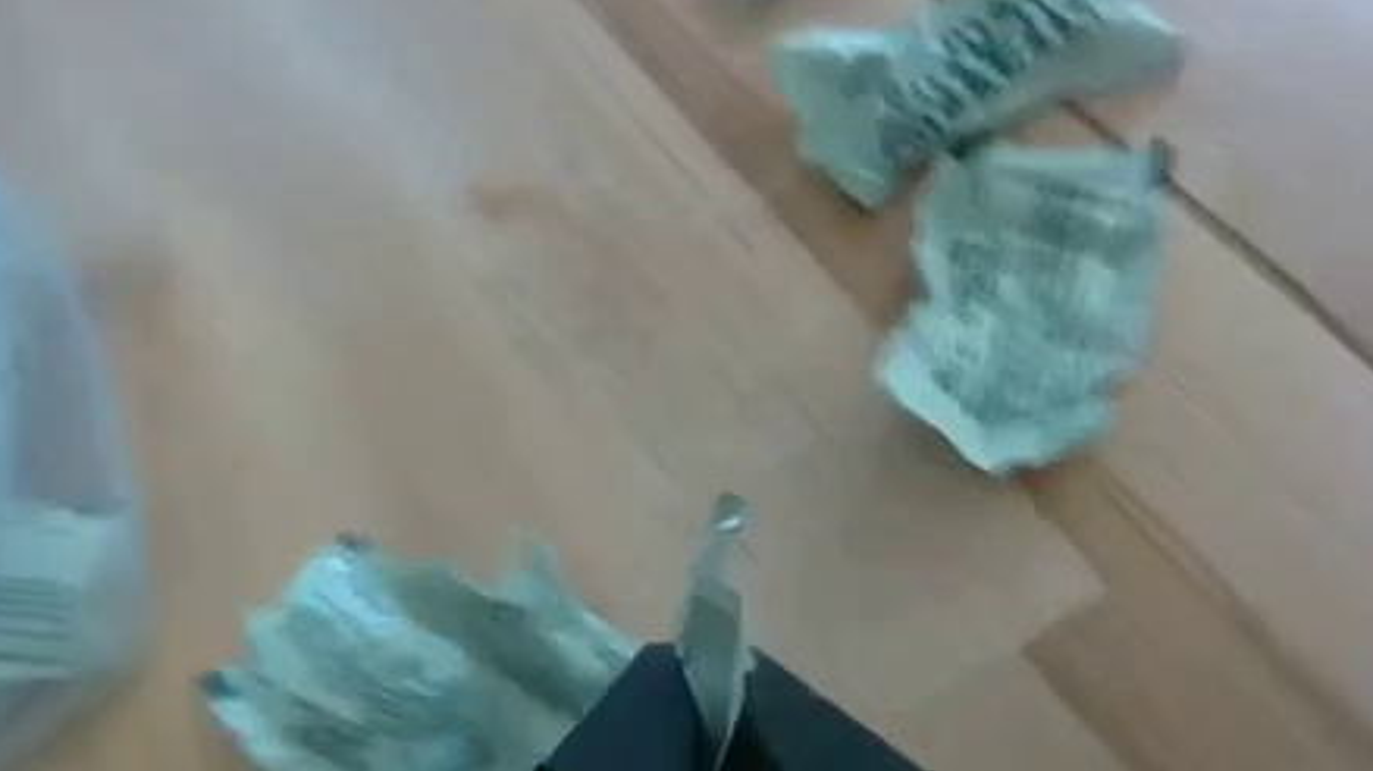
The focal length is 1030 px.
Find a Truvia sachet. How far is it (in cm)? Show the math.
Location: (1048, 36)
Edges: (800, 130), (1162, 20)
Size in the image = sqrt((1162 - 800)^2 + (130 - 20)^2) = 378 px
True size: about 5.2 cm
Distance from the camera = focal length * true size / size in the image = 1030 * 5.2 / 378 = 14.2 cm
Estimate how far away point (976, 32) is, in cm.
14.8
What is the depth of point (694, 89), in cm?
17.1
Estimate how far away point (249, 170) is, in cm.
19.0
